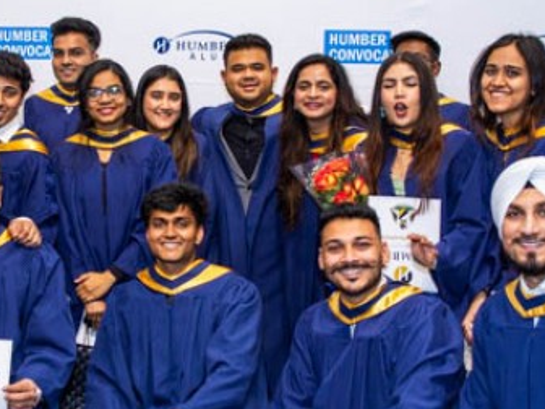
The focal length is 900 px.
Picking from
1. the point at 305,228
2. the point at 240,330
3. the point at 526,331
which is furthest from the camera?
the point at 305,228

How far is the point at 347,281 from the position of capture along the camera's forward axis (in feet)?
11.4

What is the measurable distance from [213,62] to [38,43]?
3.87ft

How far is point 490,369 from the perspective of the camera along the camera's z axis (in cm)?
305

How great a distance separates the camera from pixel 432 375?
333 centimetres

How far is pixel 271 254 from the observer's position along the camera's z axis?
4516mm

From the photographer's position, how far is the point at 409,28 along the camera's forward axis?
18.9 feet

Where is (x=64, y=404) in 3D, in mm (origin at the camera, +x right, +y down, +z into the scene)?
(-982, 944, 4205)

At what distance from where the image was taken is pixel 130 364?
3844 millimetres

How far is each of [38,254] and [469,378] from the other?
6.25ft

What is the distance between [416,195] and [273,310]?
1.02m

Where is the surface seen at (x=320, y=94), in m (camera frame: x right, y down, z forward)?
(0.22, -0.51, 4.27)

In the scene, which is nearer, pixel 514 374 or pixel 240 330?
pixel 514 374

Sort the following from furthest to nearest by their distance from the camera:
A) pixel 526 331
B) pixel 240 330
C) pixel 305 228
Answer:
pixel 305 228 → pixel 240 330 → pixel 526 331

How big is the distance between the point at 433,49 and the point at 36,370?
9.28 ft

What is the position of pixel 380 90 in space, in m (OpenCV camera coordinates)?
(0.47, -0.51, 4.04)

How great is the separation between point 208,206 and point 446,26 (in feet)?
7.69

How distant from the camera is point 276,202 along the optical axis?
4464 millimetres

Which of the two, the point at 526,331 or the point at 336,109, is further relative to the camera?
the point at 336,109

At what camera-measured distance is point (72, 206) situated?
172 inches

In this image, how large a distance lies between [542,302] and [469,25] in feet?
10.3

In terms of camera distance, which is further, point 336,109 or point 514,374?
point 336,109

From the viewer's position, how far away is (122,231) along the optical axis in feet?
14.3
